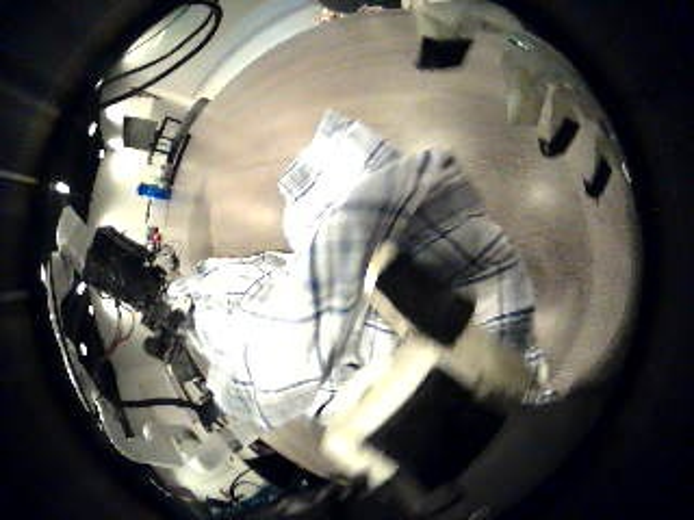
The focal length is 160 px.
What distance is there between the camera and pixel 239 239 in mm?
203

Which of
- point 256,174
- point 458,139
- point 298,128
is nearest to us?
point 458,139

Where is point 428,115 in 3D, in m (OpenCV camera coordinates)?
(0.073, -0.118, 0.099)

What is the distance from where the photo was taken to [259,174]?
7.41 inches

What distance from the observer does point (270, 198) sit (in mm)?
175

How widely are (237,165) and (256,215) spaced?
12.5 centimetres

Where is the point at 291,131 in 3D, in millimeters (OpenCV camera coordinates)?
(-61, -153, 166)

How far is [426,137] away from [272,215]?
6.57 inches

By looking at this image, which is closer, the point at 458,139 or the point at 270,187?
the point at 458,139

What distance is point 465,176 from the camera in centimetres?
8.9

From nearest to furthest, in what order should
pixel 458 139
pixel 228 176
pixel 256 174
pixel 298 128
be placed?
1. pixel 458 139
2. pixel 298 128
3. pixel 256 174
4. pixel 228 176

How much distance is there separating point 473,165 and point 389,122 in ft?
0.259

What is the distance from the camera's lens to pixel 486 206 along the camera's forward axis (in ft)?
0.274

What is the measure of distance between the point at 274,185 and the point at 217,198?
16.8 cm

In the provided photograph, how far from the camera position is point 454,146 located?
3.60 inches

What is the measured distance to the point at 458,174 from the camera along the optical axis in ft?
0.299

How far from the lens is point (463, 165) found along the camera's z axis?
9.0 centimetres

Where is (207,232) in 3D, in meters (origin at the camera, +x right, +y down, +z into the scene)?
(-0.265, -0.045, 0.264)

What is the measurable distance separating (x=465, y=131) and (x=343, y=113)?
0.381 feet

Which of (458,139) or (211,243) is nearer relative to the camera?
(458,139)

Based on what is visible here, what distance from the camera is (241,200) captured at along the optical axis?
205 millimetres

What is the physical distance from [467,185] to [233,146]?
0.363 metres

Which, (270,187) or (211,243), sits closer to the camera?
(270,187)
